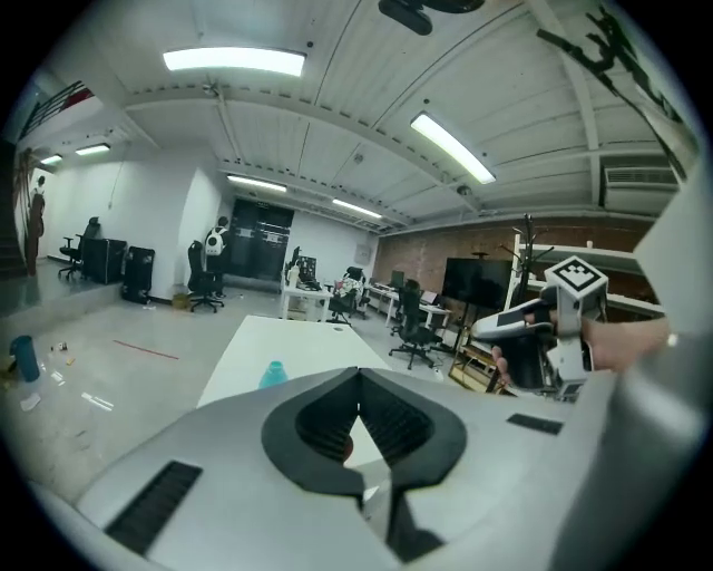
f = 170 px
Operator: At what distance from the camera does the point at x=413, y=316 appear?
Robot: Measured from the camera, the point at x=413, y=316 is 236.3 centimetres away.
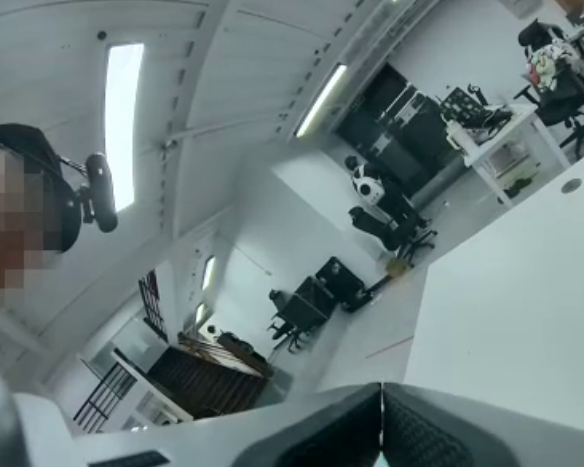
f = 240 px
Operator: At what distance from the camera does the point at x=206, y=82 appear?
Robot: Measured from the camera, the point at x=206, y=82 is 212.2 centimetres away.
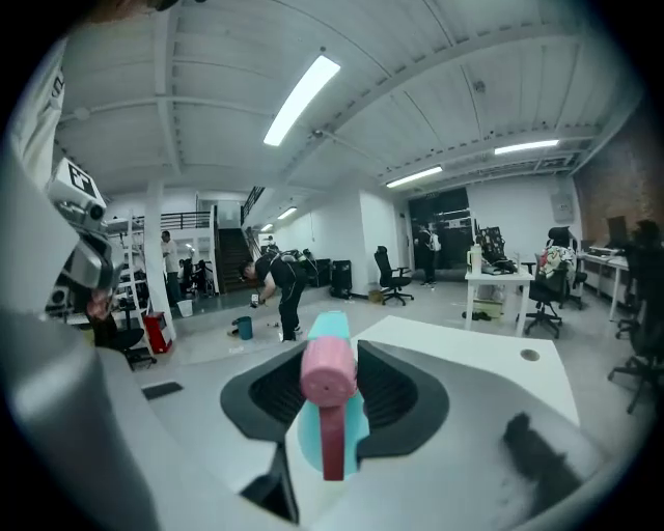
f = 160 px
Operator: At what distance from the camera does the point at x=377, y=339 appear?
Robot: Measured from the camera, the point at x=377, y=339 is 51.7 centimetres away.
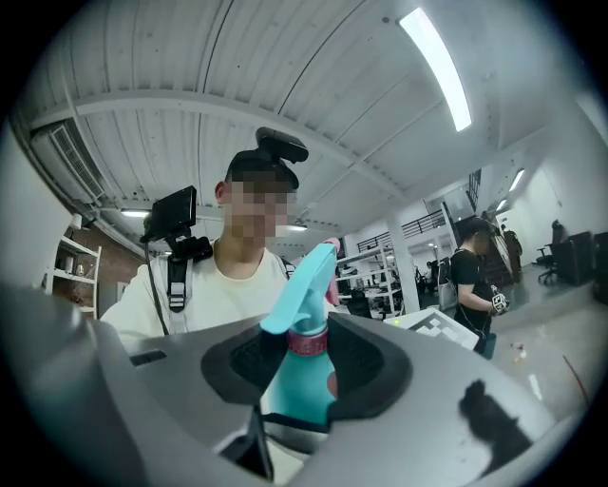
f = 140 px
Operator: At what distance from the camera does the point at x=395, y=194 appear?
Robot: Measured from the camera, the point at x=395, y=194 is 253.8 centimetres away.
